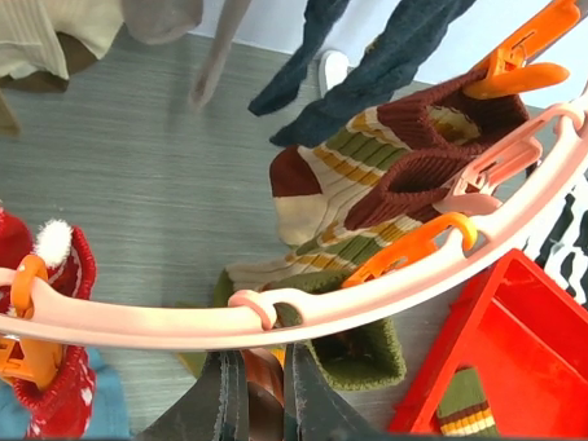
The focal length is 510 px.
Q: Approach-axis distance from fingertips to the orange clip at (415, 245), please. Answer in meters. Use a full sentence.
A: Counting only the direction the gripper points, the orange clip at (415, 245) is ahead of the jaw tips by 0.026 m.
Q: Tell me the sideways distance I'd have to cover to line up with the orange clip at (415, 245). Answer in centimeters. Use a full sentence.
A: To line the gripper up with the orange clip at (415, 245), it needs to move 4.5 cm to the right.
